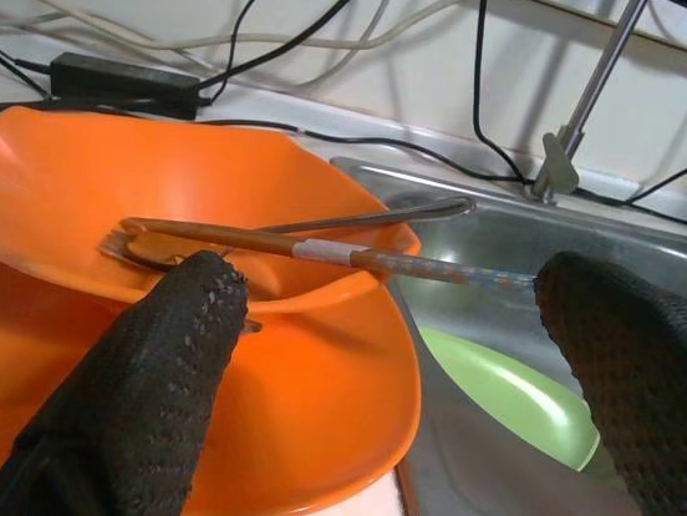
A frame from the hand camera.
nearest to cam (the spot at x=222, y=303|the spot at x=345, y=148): the spot at x=222, y=303
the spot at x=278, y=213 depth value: 12.1 in
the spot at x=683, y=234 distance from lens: 24.3 in
